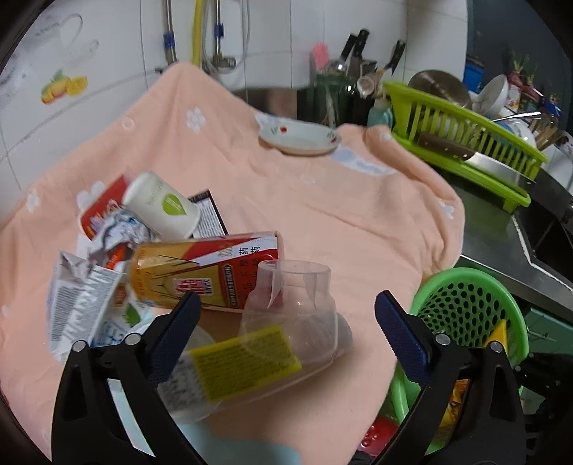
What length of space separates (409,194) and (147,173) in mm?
393

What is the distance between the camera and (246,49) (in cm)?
47.6

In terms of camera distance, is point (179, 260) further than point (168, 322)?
Yes

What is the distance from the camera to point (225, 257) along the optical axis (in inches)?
6.26

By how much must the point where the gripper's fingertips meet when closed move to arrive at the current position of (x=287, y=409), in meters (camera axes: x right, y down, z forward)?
(-0.001, 0.109, 0.004)

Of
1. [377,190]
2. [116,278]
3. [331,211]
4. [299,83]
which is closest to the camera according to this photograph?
[116,278]

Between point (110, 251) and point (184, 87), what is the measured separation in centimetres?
33.3

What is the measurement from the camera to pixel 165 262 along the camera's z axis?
16.2 cm

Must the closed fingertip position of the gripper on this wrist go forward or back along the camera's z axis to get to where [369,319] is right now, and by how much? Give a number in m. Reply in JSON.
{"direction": "forward", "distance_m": 0.061}

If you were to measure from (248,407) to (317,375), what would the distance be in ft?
0.21

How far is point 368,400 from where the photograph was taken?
0.14m

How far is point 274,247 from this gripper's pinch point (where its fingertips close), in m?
0.04

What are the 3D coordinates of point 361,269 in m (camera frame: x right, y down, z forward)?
(0.081, 0.043, 0.233)

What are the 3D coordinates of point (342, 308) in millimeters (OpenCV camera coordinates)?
(53, 75, 201)

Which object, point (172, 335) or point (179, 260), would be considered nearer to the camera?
point (172, 335)

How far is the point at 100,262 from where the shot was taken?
0.576 ft

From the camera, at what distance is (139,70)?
279mm

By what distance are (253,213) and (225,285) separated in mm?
153

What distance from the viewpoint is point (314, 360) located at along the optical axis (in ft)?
0.41

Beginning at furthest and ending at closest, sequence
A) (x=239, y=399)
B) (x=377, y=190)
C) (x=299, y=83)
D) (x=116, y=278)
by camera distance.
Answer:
(x=299, y=83) → (x=377, y=190) → (x=116, y=278) → (x=239, y=399)

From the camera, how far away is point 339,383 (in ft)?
0.49

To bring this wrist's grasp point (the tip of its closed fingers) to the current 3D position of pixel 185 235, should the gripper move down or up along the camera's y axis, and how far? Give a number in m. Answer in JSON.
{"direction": "up", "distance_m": 0.029}

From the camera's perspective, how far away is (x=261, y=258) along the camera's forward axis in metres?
0.16

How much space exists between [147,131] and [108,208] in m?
0.18

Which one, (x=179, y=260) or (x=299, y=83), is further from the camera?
(x=299, y=83)

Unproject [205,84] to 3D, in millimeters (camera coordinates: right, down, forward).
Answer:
(-167, -295, 349)

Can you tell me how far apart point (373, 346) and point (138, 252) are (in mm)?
234
